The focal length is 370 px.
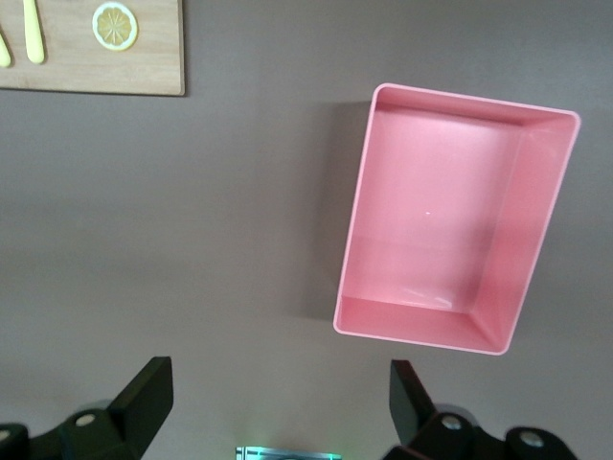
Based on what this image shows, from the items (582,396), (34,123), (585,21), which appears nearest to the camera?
(585,21)

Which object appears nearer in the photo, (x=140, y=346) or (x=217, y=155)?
(x=217, y=155)

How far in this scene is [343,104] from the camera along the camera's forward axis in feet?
1.718

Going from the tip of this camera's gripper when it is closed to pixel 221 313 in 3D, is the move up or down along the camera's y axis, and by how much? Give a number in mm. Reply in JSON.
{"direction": "down", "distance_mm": 76}

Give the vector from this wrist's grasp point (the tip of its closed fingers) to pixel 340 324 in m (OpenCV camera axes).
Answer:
(0.055, 0.069, 0.351)

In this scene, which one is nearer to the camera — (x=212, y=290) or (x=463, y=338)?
(x=463, y=338)

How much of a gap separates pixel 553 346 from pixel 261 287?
489 mm

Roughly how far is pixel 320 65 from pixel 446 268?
356 millimetres

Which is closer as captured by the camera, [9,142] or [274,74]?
[274,74]

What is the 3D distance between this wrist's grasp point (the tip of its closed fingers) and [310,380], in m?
0.513

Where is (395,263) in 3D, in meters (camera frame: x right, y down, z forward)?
(0.134, 0.049, 0.579)

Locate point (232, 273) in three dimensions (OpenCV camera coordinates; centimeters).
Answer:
(-12.2, 6.7, 59.2)

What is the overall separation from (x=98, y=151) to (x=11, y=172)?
0.144 meters

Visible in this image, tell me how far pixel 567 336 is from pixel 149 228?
2.280 ft

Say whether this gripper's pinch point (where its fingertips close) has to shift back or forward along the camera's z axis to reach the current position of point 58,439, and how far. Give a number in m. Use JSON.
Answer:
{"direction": "back", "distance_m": 0.066}

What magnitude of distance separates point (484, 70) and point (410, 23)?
0.120m

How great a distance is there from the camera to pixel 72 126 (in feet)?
1.782

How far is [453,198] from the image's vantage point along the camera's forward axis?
1.804 ft

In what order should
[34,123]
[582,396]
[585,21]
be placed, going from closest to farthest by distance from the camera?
[585,21], [34,123], [582,396]

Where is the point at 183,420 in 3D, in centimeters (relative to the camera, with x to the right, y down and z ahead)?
(-22.8, 34.2, 66.7)

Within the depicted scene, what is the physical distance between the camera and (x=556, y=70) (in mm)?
502

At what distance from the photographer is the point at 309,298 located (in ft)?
1.965

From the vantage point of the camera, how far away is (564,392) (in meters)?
0.626

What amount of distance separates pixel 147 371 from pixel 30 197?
0.587m

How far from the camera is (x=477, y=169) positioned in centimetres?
53.8

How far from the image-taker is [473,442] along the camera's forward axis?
98mm

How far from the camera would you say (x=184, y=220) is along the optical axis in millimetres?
573
